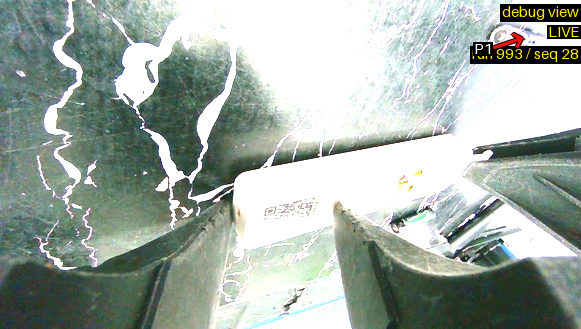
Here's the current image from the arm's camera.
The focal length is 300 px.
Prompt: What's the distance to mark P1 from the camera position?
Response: about 14.2 cm

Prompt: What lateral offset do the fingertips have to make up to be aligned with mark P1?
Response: right by 11.7 cm

